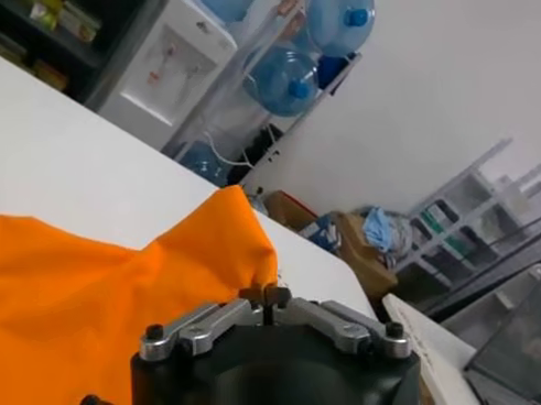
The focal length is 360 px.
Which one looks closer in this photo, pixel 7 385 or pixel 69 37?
pixel 7 385

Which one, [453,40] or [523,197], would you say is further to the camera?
[523,197]

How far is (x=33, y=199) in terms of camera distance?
321mm

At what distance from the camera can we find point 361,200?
8.029ft

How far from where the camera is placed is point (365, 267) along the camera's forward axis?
7.236ft

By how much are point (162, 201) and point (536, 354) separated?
2.778ft

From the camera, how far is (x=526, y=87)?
2.16 m

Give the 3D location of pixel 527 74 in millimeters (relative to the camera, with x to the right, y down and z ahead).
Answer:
(1411, -706, 2116)

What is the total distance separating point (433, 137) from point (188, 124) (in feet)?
4.78

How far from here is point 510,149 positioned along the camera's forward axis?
242.1cm

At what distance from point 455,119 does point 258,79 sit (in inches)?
52.48

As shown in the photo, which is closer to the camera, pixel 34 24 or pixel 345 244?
pixel 34 24

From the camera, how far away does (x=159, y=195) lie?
47.6cm

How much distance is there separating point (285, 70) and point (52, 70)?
3.360ft

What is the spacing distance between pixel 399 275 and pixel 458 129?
1.05 metres

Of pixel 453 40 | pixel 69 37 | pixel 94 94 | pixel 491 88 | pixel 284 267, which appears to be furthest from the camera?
pixel 491 88

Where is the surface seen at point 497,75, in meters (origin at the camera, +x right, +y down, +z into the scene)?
(1.233, -0.692, 2.079)

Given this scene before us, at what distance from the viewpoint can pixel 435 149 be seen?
2.31 m

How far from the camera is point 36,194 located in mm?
329

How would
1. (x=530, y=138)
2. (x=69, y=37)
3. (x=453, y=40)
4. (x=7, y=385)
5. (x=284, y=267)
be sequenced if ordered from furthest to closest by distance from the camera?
(x=530, y=138), (x=453, y=40), (x=69, y=37), (x=284, y=267), (x=7, y=385)

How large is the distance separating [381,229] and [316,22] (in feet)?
4.51

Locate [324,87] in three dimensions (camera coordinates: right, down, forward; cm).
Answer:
(22.6, -48.9, 157.5)

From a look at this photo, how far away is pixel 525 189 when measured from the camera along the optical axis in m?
2.51
